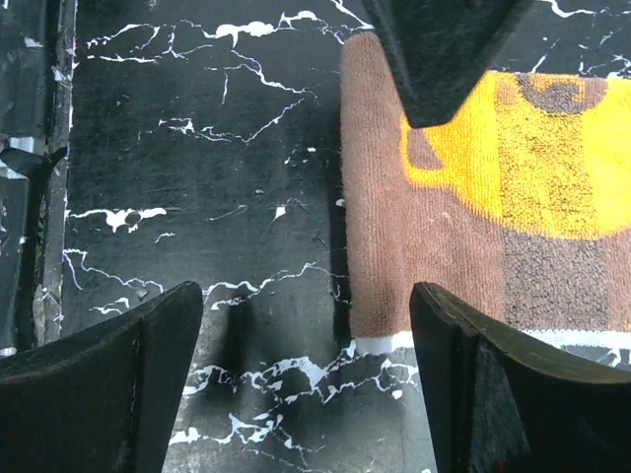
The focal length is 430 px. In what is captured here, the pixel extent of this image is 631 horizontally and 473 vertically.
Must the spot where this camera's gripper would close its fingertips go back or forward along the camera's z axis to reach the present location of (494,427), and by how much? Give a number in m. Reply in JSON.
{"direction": "back", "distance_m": 0.071}

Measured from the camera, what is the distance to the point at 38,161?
0.202 meters

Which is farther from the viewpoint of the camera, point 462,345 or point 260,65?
point 260,65

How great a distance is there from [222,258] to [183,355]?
0.234 feet

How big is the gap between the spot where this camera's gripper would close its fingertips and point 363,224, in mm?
39

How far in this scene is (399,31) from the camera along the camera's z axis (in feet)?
0.343

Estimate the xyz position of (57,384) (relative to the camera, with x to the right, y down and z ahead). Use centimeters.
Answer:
(-4.1, 2.3, 6.8)

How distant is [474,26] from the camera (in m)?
0.098

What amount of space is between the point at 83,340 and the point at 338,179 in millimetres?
139

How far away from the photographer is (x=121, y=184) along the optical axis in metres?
0.201

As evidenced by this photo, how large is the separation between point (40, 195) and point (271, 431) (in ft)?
0.488

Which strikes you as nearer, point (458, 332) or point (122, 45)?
point (458, 332)

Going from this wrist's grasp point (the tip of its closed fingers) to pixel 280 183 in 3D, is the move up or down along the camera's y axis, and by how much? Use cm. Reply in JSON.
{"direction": "up", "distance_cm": 4.4}

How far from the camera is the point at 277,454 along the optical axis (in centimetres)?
18.1

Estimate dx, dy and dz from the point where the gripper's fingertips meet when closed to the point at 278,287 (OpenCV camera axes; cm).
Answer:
(-1.3, 0.4, 4.6)

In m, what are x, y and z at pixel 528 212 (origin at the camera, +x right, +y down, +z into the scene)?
(0.097, -0.011, 0.191)

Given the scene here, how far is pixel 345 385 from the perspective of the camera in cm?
18.8

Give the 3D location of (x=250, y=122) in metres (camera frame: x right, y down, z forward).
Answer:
(-0.031, -0.056, 0.210)

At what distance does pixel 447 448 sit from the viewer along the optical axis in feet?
0.352

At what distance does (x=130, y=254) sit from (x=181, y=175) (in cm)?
4.3

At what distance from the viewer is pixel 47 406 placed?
2.56 inches

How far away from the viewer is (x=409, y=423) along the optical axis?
0.610 feet

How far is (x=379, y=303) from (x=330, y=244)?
4.6 centimetres

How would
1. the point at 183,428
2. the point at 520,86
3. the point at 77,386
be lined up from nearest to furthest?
the point at 77,386
the point at 183,428
the point at 520,86

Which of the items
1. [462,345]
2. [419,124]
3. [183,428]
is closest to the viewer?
[462,345]

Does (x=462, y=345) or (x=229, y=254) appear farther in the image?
(x=229, y=254)

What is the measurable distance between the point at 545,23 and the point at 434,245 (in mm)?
150
